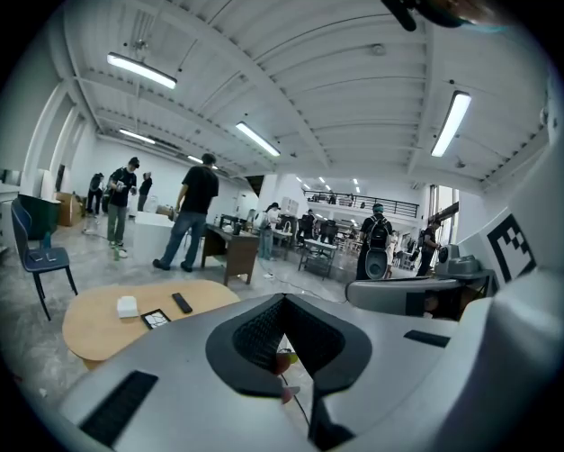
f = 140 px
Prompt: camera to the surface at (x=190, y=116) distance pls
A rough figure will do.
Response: Along the camera's viewing axis, the surface at (x=190, y=116) is 2.0 m out.

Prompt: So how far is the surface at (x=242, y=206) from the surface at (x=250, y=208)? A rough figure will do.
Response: The distance from the surface at (x=242, y=206) to the surface at (x=250, y=208) is 0.4 m.

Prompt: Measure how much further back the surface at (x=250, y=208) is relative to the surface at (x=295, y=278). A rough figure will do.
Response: Taking the surface at (x=295, y=278) as the reference, the surface at (x=250, y=208) is farther away by 3.2 m.

